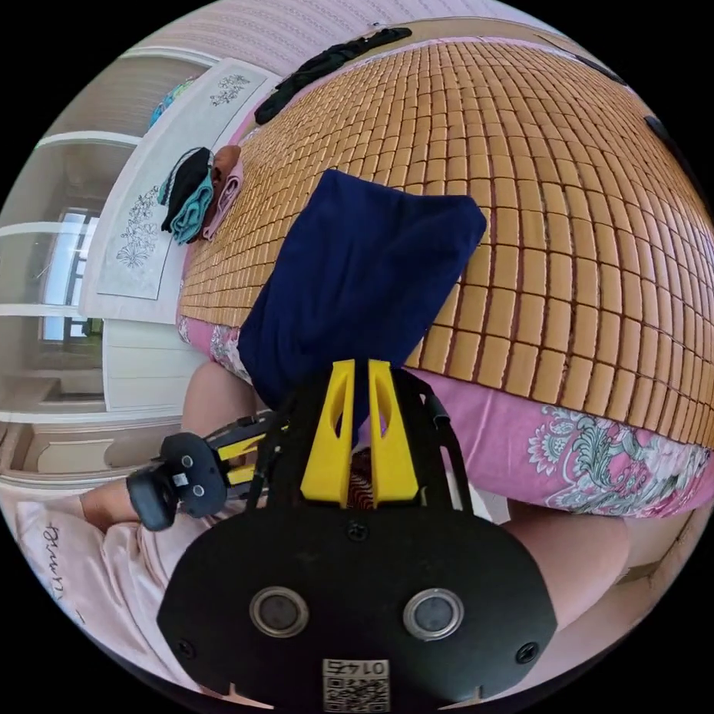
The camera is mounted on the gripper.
Measured point to point, the surface at (182,367) and the surface at (499,474) are 1.426 metres apart.
The offset in depth of the surface at (182,367) relative to the surface at (270,190) is 0.629 metres.
The z-distance from the camera to the surface at (477,465) is 0.166 metres.
Between the surface at (499,474) and the surface at (285,319), the lens is nearest to the surface at (499,474).
The distance between the camera and the surface at (429,192) comes out to 0.191 metres.
